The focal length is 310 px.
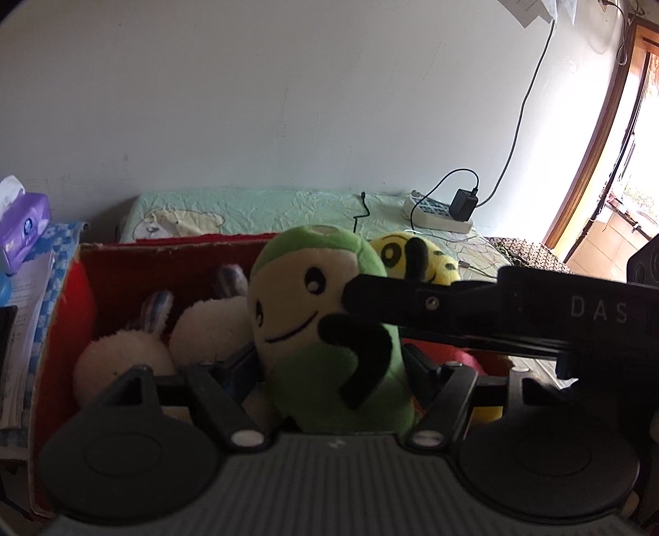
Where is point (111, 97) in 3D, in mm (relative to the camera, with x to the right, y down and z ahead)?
(-388, -301, 347)

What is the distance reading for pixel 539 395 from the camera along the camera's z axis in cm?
7.6

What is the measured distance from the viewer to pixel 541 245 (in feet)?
3.959

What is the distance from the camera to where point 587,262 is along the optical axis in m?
2.069

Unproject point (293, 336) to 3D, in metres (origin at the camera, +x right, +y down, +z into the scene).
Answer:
(-0.018, 0.024, 0.116)

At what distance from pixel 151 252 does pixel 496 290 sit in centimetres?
21.3

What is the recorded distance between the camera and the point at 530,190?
3.284 feet

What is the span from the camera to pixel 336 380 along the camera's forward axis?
4.45 inches

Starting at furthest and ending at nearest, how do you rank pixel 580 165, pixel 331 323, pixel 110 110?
pixel 580 165 > pixel 110 110 > pixel 331 323

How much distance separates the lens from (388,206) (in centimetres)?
68.7

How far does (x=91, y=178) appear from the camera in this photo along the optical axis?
1.353ft

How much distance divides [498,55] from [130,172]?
35.64 inches

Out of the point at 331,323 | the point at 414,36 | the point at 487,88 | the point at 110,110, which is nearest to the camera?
the point at 331,323

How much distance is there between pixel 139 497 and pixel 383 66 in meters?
0.682

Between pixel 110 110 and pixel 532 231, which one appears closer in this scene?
pixel 110 110

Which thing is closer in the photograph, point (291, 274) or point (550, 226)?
point (291, 274)

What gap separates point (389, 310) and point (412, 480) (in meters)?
0.063

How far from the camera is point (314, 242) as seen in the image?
0.120 m

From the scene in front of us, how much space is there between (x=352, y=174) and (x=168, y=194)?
39.6 cm

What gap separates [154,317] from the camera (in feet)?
0.603

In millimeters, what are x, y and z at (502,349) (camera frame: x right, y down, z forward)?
(54, 25, 90)

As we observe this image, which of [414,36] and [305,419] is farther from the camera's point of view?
[414,36]

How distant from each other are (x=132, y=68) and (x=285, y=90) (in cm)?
28.8
